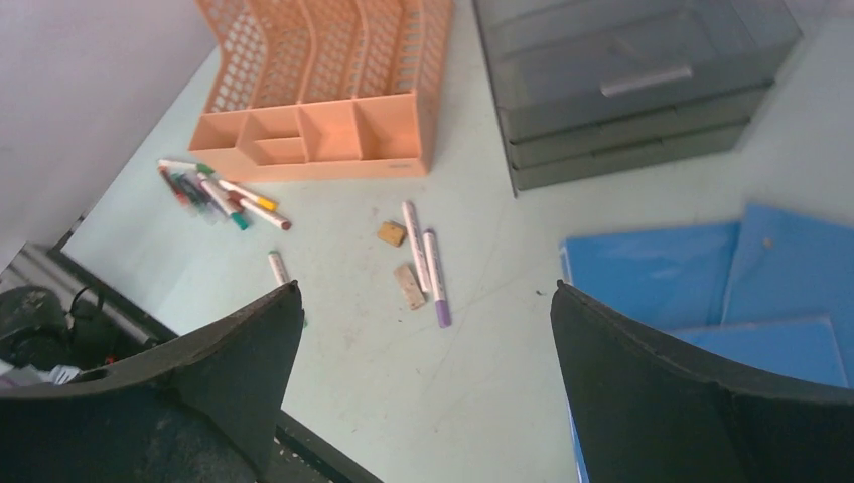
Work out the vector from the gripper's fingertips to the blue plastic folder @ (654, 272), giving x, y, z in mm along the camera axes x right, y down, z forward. (231, 15, 295)
